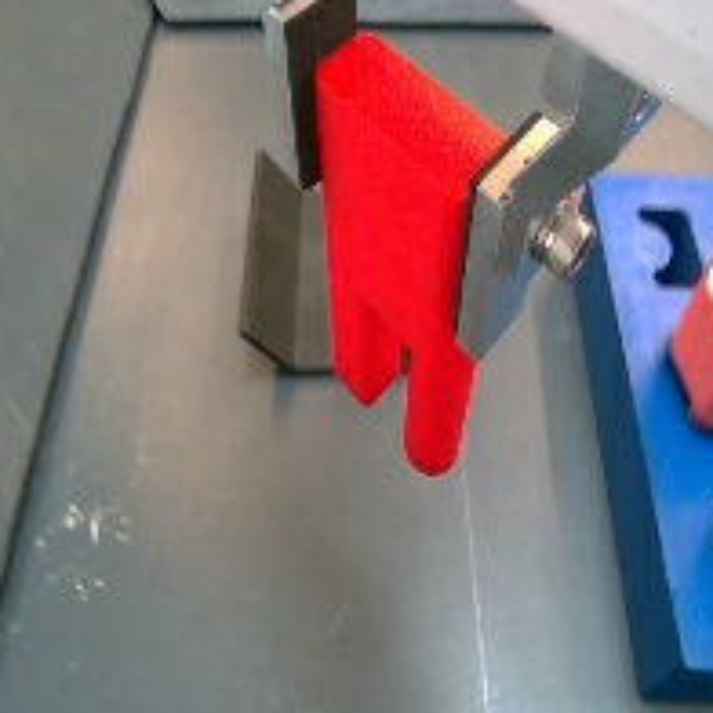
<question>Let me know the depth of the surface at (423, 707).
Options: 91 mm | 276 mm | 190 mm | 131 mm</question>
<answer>276 mm</answer>
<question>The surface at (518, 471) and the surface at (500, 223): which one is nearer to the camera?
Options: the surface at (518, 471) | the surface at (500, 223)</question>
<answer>the surface at (500, 223)</answer>
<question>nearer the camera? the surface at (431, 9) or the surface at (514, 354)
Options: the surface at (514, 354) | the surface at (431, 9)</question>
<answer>the surface at (514, 354)</answer>
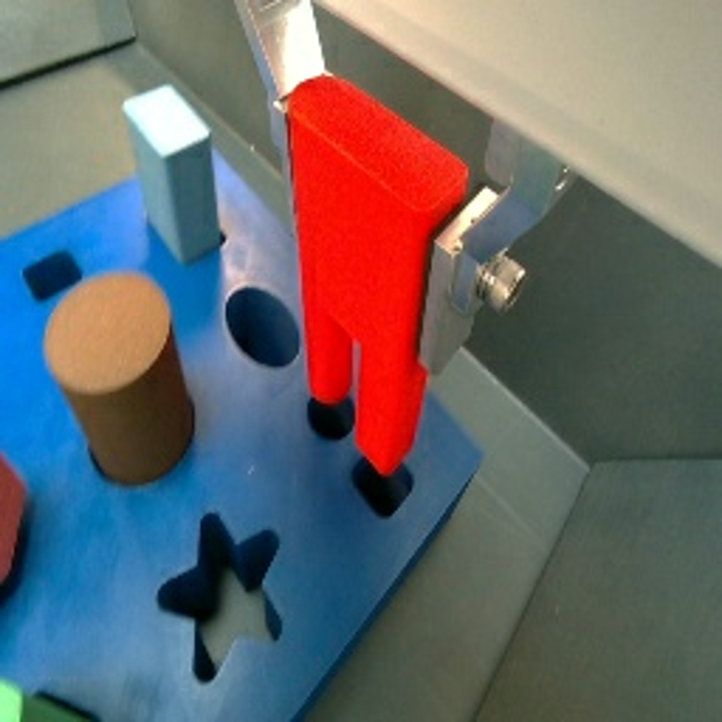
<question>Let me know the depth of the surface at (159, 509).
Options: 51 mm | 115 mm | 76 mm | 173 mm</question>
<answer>173 mm</answer>
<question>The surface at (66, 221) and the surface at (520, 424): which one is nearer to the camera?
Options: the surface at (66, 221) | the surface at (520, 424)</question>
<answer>the surface at (66, 221)</answer>
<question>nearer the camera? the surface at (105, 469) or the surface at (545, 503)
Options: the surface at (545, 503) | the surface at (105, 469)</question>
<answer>the surface at (105, 469)</answer>
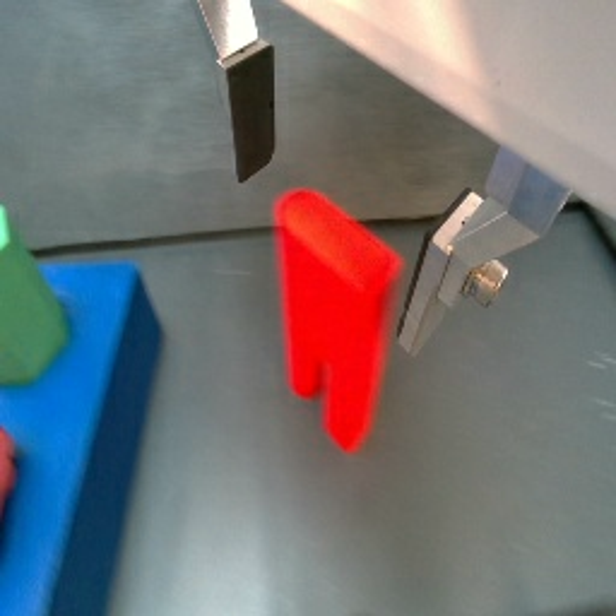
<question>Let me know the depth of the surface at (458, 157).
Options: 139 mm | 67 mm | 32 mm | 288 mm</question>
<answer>288 mm</answer>
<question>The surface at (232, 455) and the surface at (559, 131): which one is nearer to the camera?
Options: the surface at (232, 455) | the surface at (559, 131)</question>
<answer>the surface at (559, 131)</answer>
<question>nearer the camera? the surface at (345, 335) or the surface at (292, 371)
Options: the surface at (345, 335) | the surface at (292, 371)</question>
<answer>the surface at (345, 335)</answer>
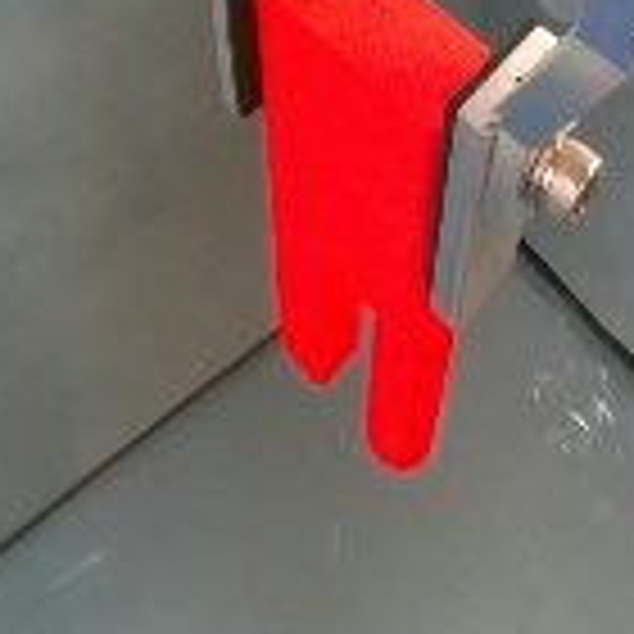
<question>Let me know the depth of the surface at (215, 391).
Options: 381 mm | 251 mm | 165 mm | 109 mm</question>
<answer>381 mm</answer>
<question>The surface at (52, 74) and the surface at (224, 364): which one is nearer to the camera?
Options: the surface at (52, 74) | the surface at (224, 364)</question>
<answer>the surface at (52, 74)</answer>
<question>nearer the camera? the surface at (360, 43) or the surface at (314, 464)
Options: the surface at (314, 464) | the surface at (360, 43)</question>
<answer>the surface at (360, 43)</answer>
